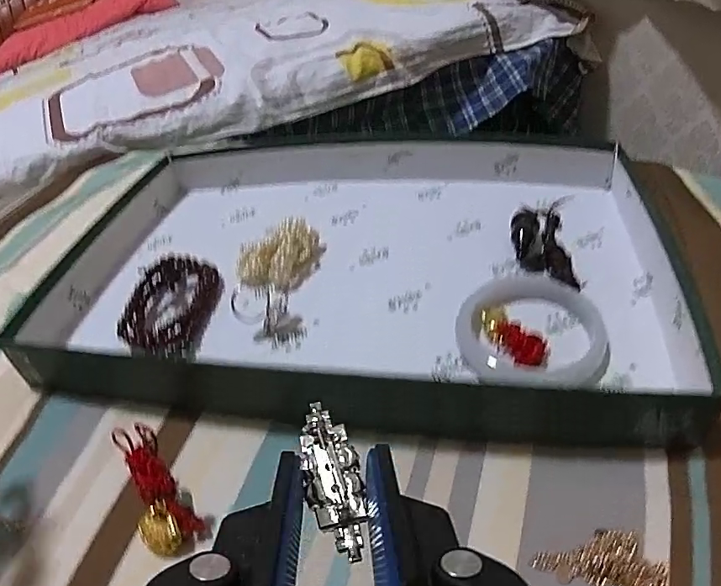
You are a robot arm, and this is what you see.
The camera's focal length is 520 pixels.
depth to the silver brooch near (336,488) = 119 mm.
sensor-to-green tray near (365,392) distance = 176 mm.
range to point (326,307) = 255 mm.
depth of point (472,248) = 280 mm.
point (397,340) camera distance = 231 mm.
farther object (point (112,514) | point (530,93)) = Point (530,93).
d(the silver brooch near (336,488), the green tray near (365,392)) = 60 mm.
